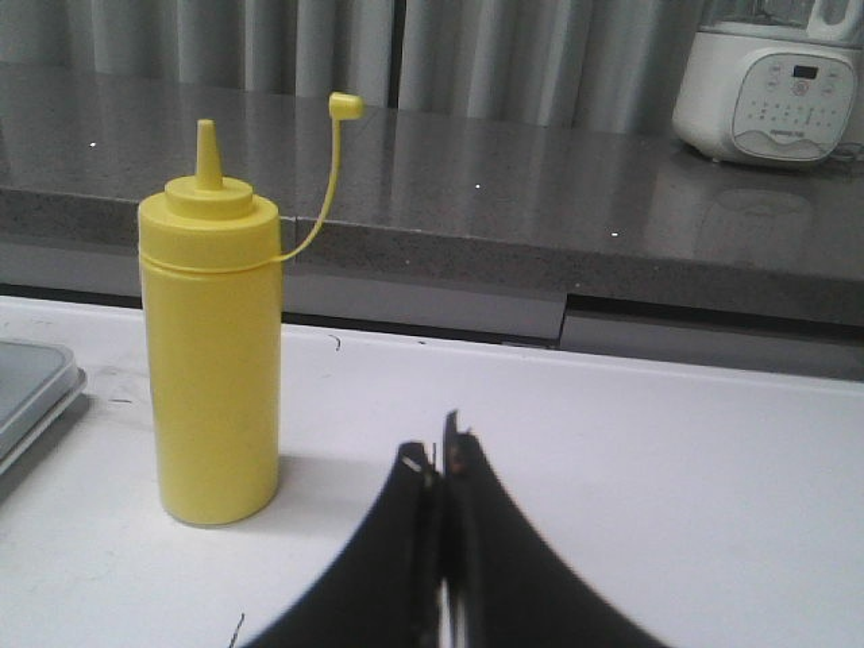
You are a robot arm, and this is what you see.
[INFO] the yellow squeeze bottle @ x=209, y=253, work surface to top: 18.2cm
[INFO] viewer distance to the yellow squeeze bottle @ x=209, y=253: 28.1cm
